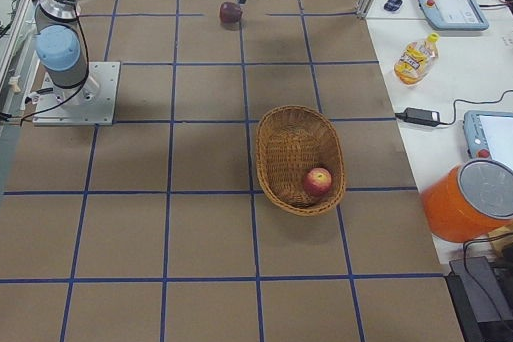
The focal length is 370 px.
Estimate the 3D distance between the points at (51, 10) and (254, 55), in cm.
67.2
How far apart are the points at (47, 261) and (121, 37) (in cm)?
81.0
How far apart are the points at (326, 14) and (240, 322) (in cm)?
113.2
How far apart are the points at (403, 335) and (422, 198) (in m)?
0.380
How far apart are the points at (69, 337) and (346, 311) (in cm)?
67.8
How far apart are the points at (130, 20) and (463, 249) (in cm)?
132.1
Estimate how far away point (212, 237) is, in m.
1.000
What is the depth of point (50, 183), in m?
1.079
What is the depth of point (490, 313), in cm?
89.6
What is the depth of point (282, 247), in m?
0.982
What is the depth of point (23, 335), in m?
0.886
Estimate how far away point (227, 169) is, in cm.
109.8
